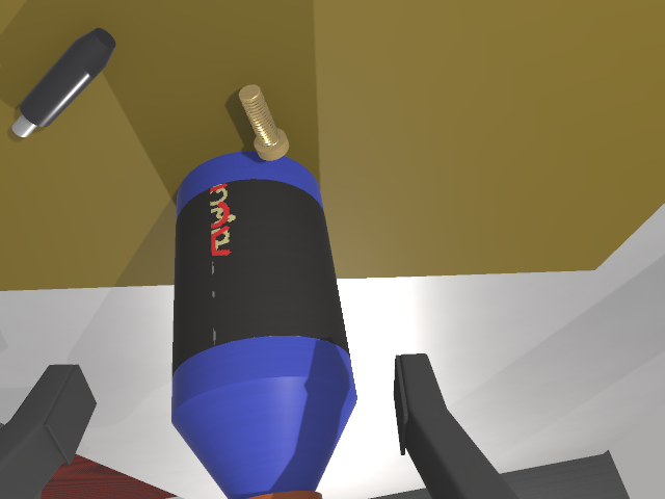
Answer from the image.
- which of the bolt at pixel 263,125 and the spot at pixel 463,341 does the camera see from farther away
Format: JSON
- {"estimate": "spot at pixel 463,341"}
- the spot at pixel 423,172 further from lens than the spot at pixel 97,43
Format: JSON
- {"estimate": true}
- What's the depth of the plug at pixel 64,81 in this frame (m)? Format: JSON
- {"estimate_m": 0.159}
- What's the depth of the bottle at pixel 258,327 in this frame (m)? Format: JSON
- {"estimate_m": 0.163}
- Range to the spot at pixel 318,413 (m)? Format: JSON
- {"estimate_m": 0.161}
- Could you figure out which of the spot at pixel 387,308 and the spot at pixel 232,68 is farther away? Format: JSON
- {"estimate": "spot at pixel 387,308"}
